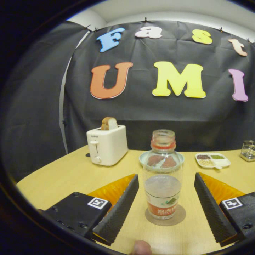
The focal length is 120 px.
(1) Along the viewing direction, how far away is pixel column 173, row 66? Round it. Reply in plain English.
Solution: The range from the camera to pixel column 173, row 66 is 63 cm.
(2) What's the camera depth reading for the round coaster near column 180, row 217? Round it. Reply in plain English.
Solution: The distance between the camera and the round coaster near column 180, row 217 comes out to 16 cm.
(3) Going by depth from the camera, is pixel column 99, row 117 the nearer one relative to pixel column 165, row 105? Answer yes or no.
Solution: no
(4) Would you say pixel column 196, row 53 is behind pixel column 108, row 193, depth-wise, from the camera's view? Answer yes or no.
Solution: yes
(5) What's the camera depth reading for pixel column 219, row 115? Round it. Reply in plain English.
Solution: Seen from the camera, pixel column 219, row 115 lies at a depth of 55 cm.
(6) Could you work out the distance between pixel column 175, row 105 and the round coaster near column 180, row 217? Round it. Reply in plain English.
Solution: The straight-line distance between pixel column 175, row 105 and the round coaster near column 180, row 217 is 63 cm.
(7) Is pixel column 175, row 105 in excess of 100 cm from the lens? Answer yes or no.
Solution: no
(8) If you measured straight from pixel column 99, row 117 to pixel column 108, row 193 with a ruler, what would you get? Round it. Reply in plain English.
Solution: distance from pixel column 99, row 117 to pixel column 108, row 193 is roughly 70 cm
